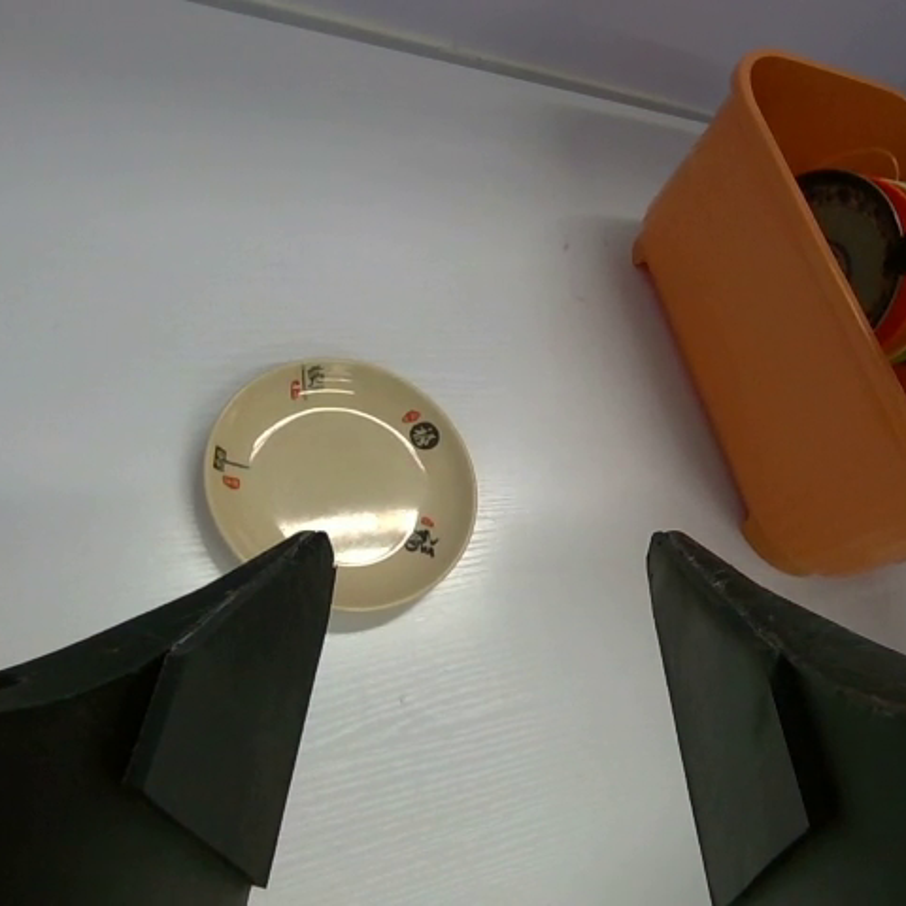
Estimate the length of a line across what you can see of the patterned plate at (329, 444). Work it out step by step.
Physical size: about 14.6 cm
Opposite edges: (221, 417), (466, 542)
Size in pixels = sqrt((466 - 221)^2 + (542 - 417)^2) = 275 px
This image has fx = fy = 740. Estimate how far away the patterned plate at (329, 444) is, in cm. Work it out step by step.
Distance from the camera = focal length * physical size / size in pixels = 740 * 14.6 / 275 = 39.3 cm
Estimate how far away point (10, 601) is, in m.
0.318
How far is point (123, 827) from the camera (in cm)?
7.1
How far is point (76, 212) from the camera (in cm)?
41.2
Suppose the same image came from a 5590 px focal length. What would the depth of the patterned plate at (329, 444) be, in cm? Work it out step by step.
Distance from the camera = focal length * physical size / size in pixels = 5590 * 14.6 / 275 = 296.8 cm
